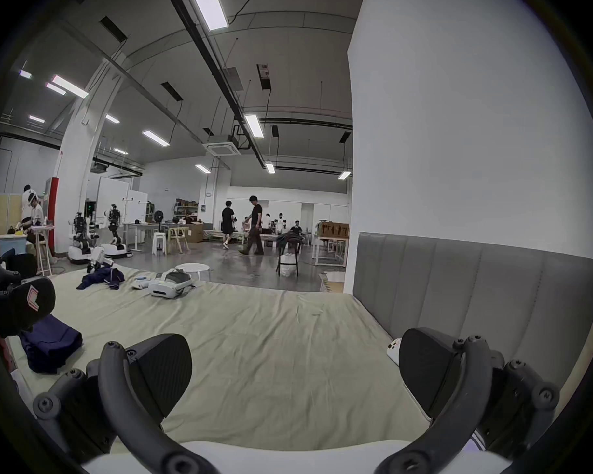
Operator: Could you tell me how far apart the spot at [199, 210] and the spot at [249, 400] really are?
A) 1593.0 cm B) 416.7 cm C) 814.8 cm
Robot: C)
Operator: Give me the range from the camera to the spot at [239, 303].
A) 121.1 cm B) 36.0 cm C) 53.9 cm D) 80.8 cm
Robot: D)
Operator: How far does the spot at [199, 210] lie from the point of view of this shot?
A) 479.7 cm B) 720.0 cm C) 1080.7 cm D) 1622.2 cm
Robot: B)
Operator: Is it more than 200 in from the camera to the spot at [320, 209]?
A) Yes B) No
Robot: A)
